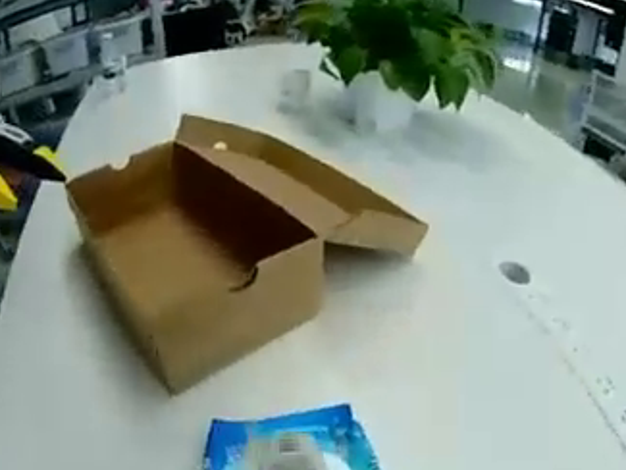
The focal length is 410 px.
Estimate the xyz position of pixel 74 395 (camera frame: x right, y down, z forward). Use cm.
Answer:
(-21.1, 12.9, 29.1)

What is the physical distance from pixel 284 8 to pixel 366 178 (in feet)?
19.79

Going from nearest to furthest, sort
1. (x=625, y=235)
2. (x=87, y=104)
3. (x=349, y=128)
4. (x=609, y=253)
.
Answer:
(x=609, y=253)
(x=625, y=235)
(x=349, y=128)
(x=87, y=104)

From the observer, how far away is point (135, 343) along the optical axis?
1.124ft

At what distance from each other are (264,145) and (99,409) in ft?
1.44

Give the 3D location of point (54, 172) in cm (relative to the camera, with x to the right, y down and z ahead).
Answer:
(-24.1, -7.5, 33.2)

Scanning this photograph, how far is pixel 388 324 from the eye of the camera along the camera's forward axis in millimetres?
374

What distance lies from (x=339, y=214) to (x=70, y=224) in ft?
1.24

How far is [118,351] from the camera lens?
33.4 centimetres

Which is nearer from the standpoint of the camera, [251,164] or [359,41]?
[251,164]

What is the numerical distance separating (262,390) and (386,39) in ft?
1.96

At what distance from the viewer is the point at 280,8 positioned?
5547 mm

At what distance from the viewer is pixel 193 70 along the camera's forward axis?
1296 mm

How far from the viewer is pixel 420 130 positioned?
2.697 ft

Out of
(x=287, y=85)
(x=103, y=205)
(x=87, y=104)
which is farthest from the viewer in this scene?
(x=87, y=104)

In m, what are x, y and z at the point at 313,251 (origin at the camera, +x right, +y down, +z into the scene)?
(0.000, 0.013, 0.326)

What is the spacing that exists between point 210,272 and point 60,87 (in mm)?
2257

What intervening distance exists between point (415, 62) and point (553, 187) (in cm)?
33.7

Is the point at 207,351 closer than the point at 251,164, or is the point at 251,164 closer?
the point at 207,351

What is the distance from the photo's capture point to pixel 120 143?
2.477 ft

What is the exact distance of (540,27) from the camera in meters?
4.70

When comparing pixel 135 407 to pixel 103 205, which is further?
pixel 103 205

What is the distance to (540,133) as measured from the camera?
0.95 m
